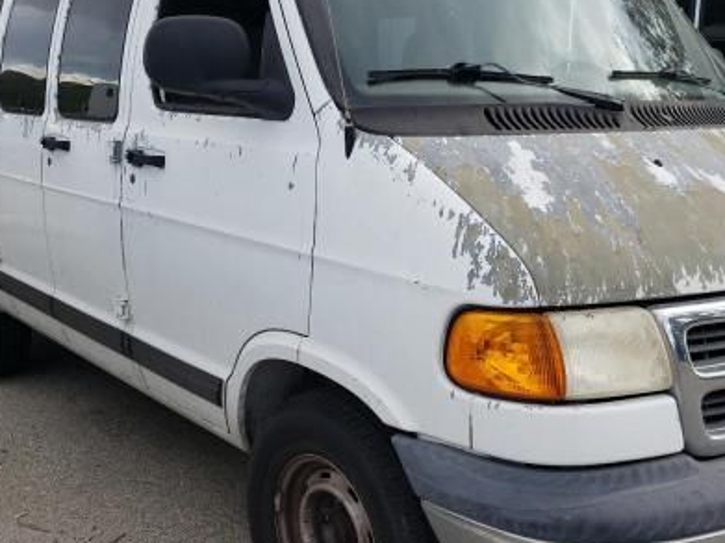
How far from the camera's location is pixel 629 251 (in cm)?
234

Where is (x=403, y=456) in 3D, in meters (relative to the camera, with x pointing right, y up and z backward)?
(0.10, -0.47, -2.46)

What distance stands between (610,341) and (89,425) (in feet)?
11.3

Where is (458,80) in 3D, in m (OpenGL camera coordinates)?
(0.28, 0.56, -2.88)

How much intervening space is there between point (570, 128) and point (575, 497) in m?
1.09

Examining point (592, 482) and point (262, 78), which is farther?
point (262, 78)

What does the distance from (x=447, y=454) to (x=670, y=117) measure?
137cm

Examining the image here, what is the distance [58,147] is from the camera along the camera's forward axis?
417 cm

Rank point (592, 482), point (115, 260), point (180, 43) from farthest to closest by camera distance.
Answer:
point (115, 260) > point (180, 43) > point (592, 482)

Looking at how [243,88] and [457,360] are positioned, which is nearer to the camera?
[457,360]

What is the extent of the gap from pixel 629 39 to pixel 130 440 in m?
3.00

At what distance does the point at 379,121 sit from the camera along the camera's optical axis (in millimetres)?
2689

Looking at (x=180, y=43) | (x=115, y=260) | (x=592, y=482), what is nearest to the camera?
(x=592, y=482)

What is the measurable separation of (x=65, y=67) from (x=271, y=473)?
2.16 m

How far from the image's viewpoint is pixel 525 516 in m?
2.23

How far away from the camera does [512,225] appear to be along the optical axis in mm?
2328

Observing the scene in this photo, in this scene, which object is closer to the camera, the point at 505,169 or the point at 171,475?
the point at 505,169

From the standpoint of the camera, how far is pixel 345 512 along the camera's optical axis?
2854 mm

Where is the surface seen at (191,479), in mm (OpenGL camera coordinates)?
(-760, -927, -4345)

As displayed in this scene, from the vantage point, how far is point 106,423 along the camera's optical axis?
5.06m

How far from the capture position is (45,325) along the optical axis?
15.3ft

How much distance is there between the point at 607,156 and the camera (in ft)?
8.69

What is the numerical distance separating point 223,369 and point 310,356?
58 cm
